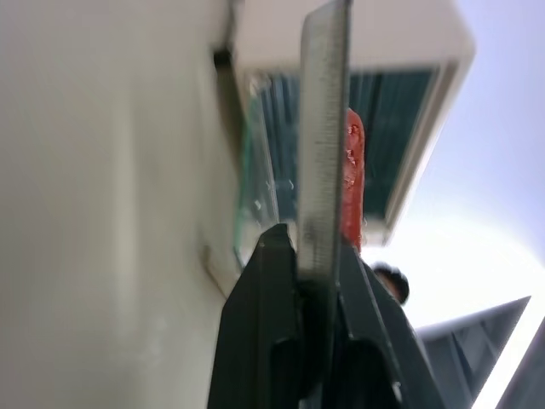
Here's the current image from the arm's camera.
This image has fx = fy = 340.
Range to the surface at (296,306)?
6.1 centimetres.
How far back from the lens is the surface at (311,46)?
6.3 centimetres.
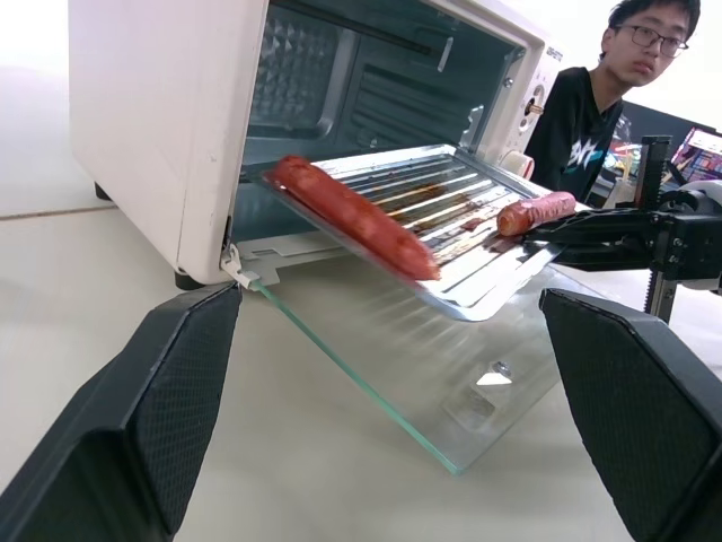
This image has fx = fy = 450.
Range to the surface at (663,410)?
6.5 centimetres.
How far back from the lens is the surface at (212,390)?
8.4 centimetres.
